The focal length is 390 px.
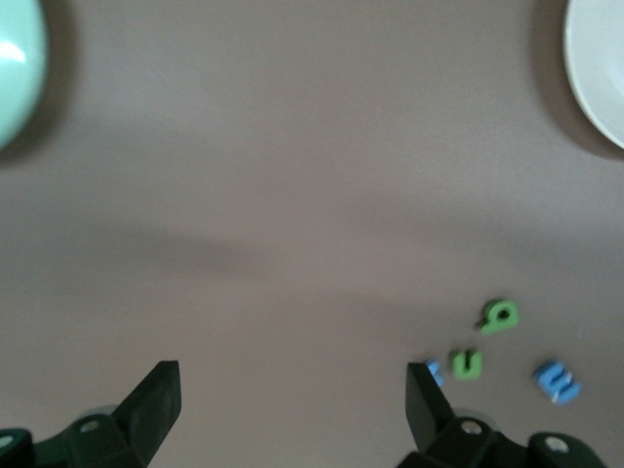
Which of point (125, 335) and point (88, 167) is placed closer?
point (88, 167)

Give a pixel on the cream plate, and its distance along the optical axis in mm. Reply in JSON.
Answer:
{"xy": [604, 76], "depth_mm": 274}

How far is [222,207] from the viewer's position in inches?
12.21

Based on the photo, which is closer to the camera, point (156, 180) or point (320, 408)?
point (156, 180)

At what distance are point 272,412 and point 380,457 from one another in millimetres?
111

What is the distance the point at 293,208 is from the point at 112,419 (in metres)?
0.218

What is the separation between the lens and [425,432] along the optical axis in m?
0.121

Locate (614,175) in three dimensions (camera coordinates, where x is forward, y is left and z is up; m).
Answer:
(0.304, -0.243, 0.047)

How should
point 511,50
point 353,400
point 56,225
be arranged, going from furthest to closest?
point 353,400 > point 56,225 > point 511,50

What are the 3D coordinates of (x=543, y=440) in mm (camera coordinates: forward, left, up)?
(96, -59, -53)

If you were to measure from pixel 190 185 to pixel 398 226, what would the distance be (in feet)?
0.559

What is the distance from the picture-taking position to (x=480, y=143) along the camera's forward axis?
30.0 centimetres

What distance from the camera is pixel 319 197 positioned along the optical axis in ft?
1.012

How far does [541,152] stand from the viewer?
301 mm

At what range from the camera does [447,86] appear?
29.1 cm

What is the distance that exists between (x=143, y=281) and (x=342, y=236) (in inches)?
6.71

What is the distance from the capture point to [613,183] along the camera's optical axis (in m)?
0.306

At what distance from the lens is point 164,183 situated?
0.306 meters
